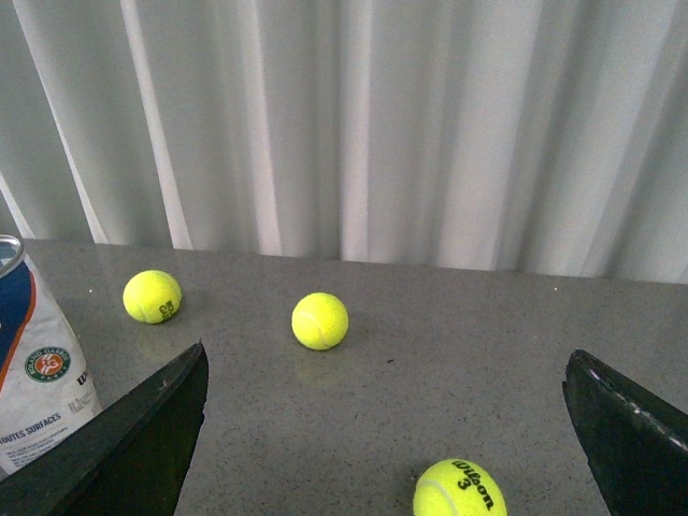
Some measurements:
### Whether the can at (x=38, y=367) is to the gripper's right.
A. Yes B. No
B.

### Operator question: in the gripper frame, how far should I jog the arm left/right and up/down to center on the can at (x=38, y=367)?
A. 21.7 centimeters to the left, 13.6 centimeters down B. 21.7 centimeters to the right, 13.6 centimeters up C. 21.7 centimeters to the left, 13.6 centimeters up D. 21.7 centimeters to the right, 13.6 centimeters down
A.

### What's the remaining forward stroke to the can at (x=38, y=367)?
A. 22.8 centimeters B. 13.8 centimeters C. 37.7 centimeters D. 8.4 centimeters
B.

